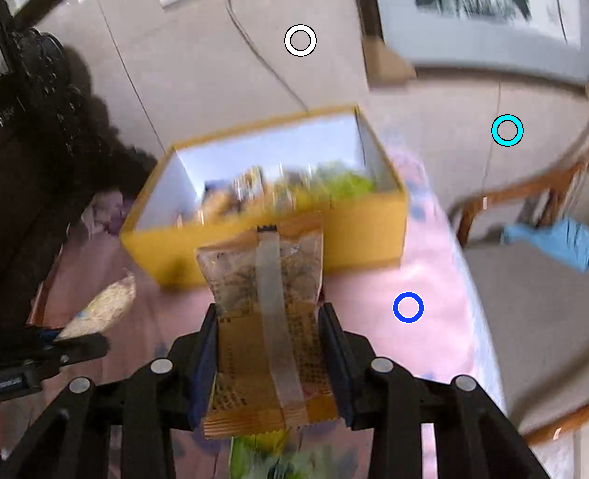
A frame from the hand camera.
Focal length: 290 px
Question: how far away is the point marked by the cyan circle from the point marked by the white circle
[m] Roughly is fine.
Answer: They're about 0.53 m apart.

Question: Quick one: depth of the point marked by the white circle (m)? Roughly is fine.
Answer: Its depth is about 0.44 m.

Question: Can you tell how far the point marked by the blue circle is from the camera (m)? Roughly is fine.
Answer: Approximately 0.30 m.

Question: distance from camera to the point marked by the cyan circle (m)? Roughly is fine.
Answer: The camera is 0.53 m from the point marked by the cyan circle.

